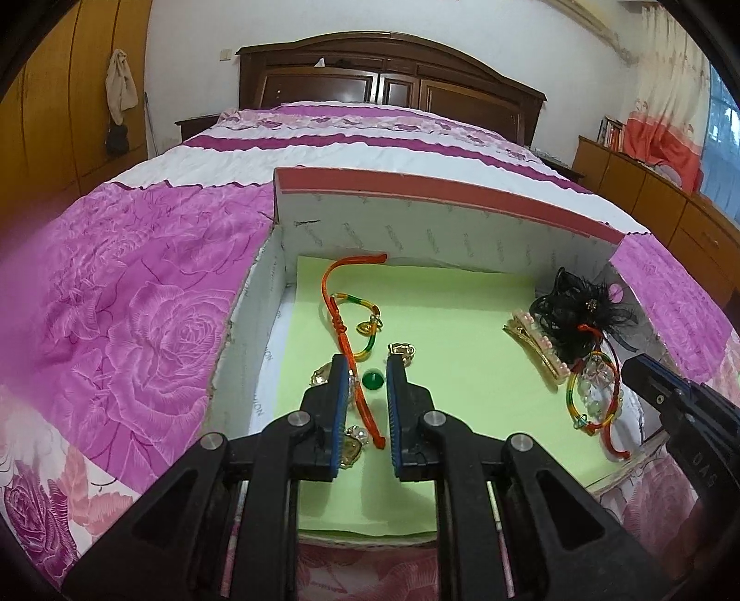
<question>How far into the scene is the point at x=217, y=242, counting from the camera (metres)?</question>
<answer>About 0.214m.</answer>
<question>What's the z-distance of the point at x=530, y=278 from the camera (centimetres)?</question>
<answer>Looks like 19.8cm.</answer>
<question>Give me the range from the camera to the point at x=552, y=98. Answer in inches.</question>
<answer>Maybe 52.6in.</answer>
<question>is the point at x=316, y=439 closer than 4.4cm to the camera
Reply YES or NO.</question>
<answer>NO.</answer>
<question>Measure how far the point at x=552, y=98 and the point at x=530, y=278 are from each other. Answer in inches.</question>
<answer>Around 85.7in, point to point.</answer>
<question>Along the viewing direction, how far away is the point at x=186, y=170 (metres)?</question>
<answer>That's 0.420m.</answer>
